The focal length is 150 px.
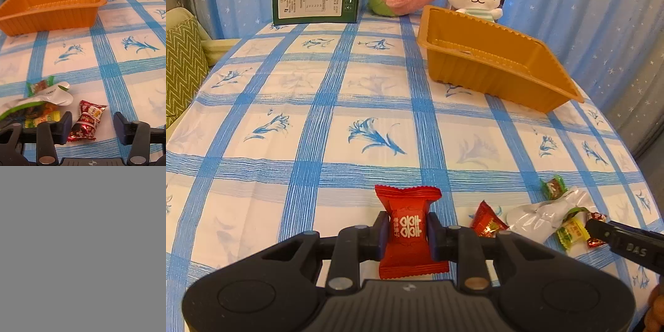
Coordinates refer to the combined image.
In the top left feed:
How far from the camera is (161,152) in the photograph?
129mm

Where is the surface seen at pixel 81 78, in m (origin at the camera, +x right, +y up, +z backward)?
(-0.002, 0.007, -0.219)

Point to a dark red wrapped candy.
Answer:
(87, 121)

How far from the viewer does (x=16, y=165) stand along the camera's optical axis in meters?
0.052

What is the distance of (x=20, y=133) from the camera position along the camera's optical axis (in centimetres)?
7.9

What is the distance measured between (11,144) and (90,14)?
0.867 ft

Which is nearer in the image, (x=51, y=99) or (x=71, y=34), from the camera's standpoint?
(x=51, y=99)

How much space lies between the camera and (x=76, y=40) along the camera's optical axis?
28.0cm

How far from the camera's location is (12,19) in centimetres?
28.1

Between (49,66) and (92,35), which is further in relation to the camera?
(92,35)

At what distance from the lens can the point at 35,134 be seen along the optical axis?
0.275 ft

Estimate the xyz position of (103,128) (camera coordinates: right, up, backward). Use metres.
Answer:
(0.022, -0.050, -0.165)

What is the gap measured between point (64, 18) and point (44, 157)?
27.4cm

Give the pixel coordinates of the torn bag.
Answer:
(35, 107)

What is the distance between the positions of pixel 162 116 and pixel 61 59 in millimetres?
175

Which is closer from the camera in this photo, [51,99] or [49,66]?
[51,99]

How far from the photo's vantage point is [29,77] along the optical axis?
236mm

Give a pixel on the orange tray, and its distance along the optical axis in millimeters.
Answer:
(51, 9), 254 millimeters

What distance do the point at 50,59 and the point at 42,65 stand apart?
0.018 metres

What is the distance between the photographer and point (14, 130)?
3.19 inches
